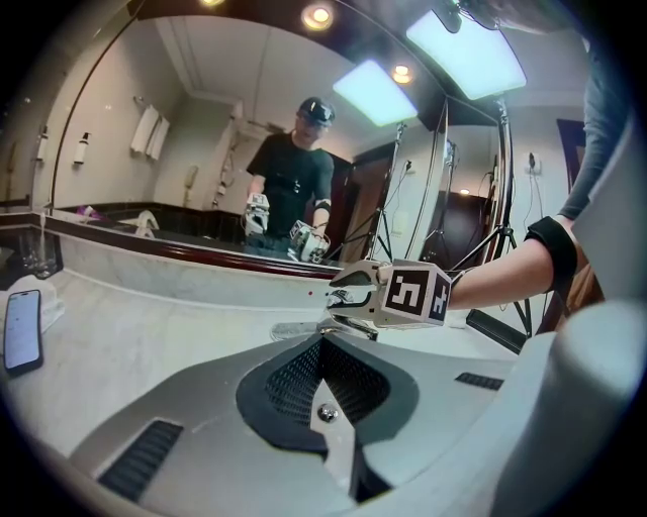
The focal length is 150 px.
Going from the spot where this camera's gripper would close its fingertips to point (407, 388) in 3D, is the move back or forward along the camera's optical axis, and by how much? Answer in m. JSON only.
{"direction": "back", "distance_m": 0.067}

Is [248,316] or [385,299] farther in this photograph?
[248,316]

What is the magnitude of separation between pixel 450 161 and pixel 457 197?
25.2 cm

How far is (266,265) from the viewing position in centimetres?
33.3

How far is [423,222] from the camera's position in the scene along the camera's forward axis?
85.2 cm

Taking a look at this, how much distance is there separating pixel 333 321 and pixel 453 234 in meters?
0.90

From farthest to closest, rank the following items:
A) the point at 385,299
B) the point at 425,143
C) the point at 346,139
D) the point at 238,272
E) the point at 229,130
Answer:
the point at 346,139 > the point at 229,130 > the point at 425,143 > the point at 238,272 > the point at 385,299

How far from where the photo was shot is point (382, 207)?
2.612 ft

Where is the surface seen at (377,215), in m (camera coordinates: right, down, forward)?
(0.313, -0.227, 0.798)

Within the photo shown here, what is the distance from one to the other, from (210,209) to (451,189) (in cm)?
229.9

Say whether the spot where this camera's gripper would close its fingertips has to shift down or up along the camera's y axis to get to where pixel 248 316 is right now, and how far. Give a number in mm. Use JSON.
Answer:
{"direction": "down", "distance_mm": 85}

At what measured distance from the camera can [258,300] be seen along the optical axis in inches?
13.78

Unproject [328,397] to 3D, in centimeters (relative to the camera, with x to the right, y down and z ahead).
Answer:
(1.1, 22.1, 18.7)

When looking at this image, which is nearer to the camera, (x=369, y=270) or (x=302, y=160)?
(x=369, y=270)

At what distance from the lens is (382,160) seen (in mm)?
1527

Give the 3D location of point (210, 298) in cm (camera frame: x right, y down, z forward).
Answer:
(-25.3, 9.7, 30.0)

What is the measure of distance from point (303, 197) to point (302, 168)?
0.19 metres

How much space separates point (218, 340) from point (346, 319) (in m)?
0.25

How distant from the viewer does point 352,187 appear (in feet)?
6.61

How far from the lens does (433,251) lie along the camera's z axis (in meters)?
0.79

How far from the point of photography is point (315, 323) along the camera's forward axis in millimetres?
359

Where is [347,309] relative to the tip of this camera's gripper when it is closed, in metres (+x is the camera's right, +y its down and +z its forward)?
(0.038, 0.040, 0.145)

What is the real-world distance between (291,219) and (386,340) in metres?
0.85

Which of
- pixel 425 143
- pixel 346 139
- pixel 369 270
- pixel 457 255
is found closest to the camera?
pixel 369 270

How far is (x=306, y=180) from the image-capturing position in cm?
92.3

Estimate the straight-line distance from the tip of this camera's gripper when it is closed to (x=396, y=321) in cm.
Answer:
9.7
